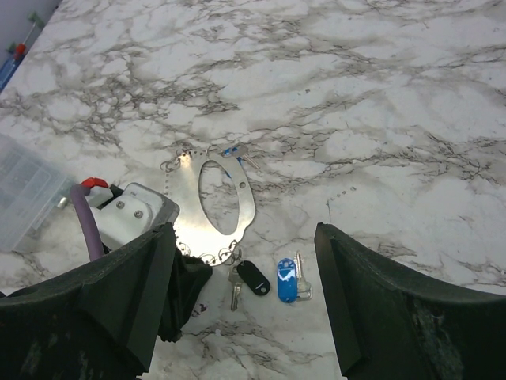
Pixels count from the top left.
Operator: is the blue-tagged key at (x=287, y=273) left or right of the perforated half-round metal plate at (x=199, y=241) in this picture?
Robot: right
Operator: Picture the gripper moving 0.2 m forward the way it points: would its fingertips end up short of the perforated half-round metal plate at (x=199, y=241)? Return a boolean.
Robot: false
